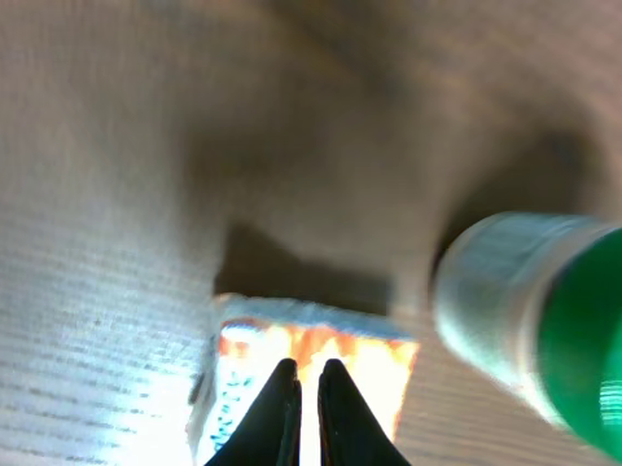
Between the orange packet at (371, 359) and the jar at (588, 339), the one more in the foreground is the jar.
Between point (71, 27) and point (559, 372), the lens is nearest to point (559, 372).
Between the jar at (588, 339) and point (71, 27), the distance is 17.3 cm.
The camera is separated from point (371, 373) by 13.3 cm.
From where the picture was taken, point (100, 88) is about 13.5 cm away.
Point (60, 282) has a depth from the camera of 13.9 cm.
